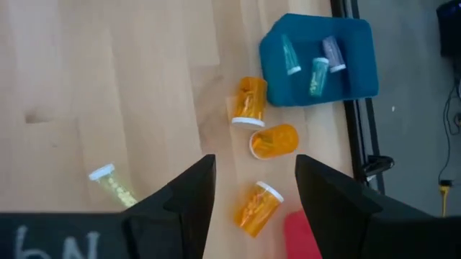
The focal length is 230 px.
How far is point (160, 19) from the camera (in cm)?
31.4
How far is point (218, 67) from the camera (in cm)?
34.5
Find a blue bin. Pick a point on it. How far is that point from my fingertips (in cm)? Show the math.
Where the fingertips would meet: pixel (252, 169), depth ≈ 10.9 cm
Blue bin: pixel (302, 85), depth ≈ 40.7 cm
Forward = object depth − fingertip depth = 40.7 − 10.9 = 29.8 cm
Right of the fingertips ≈ 11.7 cm
Down from the fingertips ≈ -9.5 cm
Distance = √(forward² + right² + down²) = √(29.8² + 11.7² + (-9.5)²) = 33.4 cm
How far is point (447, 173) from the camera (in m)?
1.989
